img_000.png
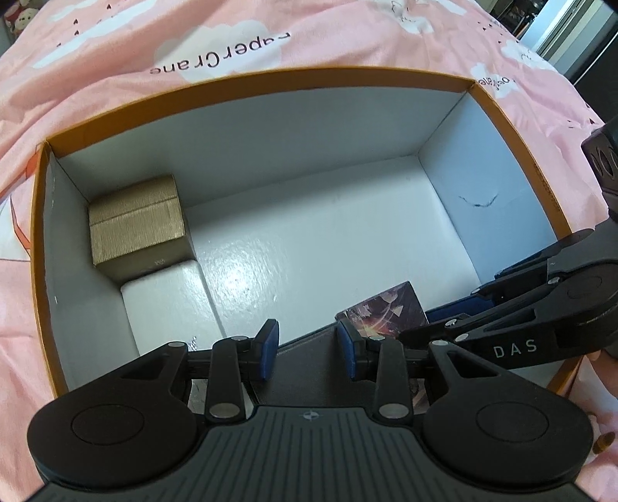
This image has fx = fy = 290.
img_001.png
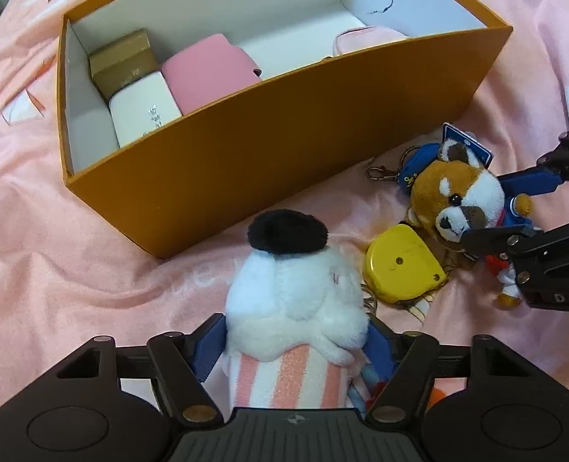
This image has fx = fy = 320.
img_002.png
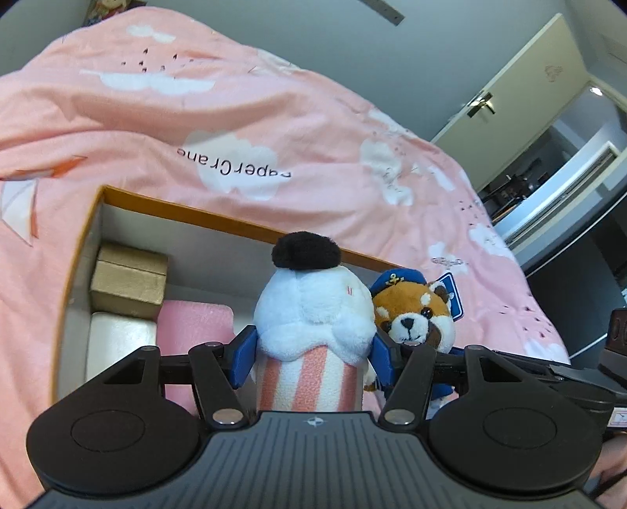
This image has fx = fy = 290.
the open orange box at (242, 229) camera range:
21.0 cm
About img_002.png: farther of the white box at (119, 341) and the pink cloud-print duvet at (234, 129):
the pink cloud-print duvet
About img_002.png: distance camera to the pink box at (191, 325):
23.4 cm
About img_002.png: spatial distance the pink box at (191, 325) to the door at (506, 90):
228.6 cm
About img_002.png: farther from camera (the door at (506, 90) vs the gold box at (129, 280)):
the door
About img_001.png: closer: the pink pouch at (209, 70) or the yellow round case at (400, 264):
the yellow round case
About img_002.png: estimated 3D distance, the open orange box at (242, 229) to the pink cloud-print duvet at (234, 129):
26.0 cm
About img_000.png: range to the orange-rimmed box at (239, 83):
11.9 cm
